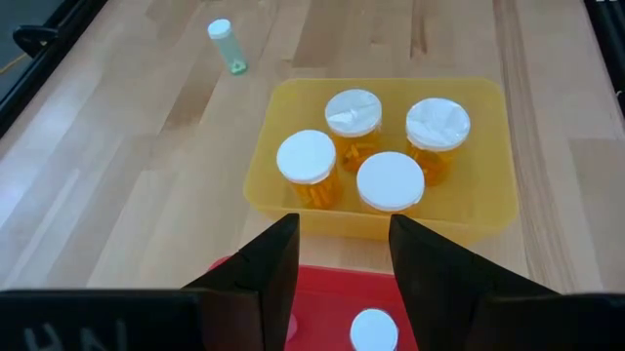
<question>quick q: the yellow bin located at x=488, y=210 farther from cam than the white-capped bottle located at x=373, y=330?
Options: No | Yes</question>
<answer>Yes</answer>
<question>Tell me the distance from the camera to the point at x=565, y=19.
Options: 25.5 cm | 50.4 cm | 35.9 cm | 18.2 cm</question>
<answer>35.9 cm</answer>
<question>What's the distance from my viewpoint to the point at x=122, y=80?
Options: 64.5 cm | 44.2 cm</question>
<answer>44.2 cm</answer>
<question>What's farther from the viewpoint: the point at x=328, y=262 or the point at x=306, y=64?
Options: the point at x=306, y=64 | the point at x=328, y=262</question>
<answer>the point at x=306, y=64</answer>
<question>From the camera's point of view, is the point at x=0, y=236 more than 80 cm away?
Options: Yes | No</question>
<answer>No</answer>
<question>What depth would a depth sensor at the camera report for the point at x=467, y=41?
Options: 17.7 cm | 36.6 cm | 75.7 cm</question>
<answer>36.6 cm</answer>
